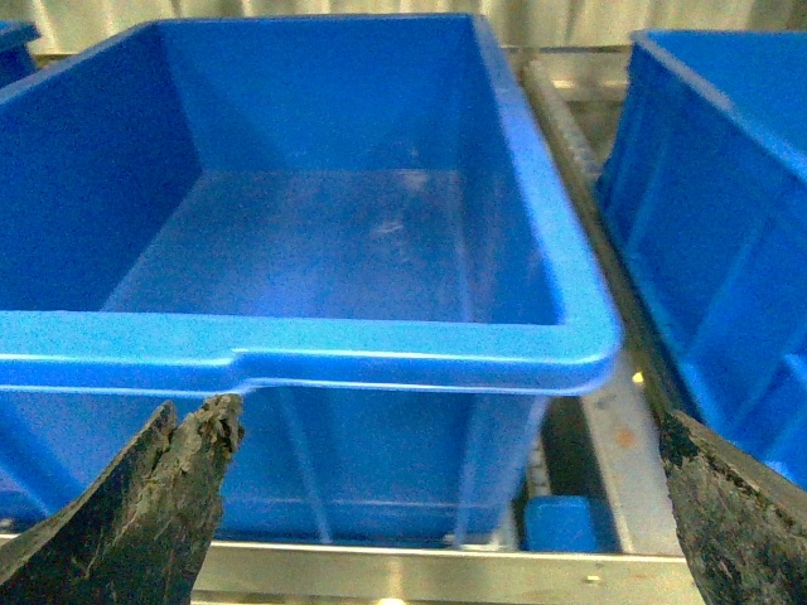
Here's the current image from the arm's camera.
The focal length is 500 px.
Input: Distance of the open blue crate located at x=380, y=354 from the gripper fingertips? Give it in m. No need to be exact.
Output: about 0.05 metres
